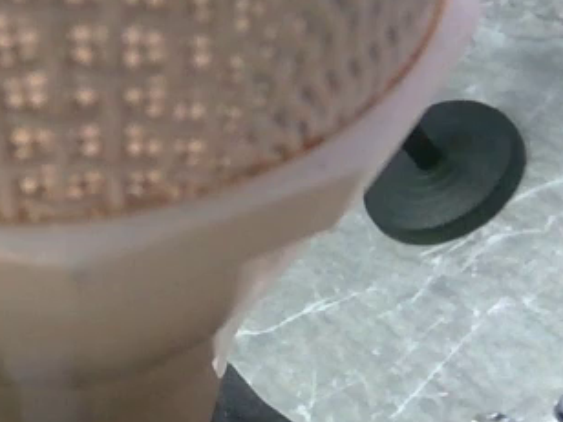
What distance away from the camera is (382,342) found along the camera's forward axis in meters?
0.534

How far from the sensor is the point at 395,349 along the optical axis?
1.730ft

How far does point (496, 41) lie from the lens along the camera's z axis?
0.623m

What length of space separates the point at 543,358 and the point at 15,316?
17.77 inches

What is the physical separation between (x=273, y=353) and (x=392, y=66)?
52.6cm

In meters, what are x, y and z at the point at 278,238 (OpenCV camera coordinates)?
(0.000, 0.002, 0.064)

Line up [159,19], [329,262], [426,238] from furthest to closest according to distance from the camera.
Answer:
[329,262], [426,238], [159,19]

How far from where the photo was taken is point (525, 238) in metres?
0.520

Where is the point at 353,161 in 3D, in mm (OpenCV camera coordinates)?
(5, -4, 64)

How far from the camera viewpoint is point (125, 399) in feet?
0.250

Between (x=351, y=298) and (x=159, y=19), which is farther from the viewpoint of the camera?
(x=351, y=298)

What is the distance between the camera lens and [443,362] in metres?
0.504

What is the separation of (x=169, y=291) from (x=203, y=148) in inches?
0.49

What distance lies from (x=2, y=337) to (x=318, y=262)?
544 millimetres

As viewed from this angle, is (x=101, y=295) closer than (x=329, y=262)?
Yes

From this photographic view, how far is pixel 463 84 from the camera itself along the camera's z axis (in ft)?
2.020

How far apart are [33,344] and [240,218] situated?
0.066ft

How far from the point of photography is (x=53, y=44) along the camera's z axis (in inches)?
1.90

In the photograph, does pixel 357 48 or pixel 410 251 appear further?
pixel 410 251

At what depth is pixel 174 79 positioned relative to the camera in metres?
0.053

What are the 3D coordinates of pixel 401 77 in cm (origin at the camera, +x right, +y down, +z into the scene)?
(0.9, -1.1, 6.8)

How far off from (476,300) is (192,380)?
1.480 feet

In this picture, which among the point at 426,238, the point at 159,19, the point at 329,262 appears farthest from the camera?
the point at 329,262
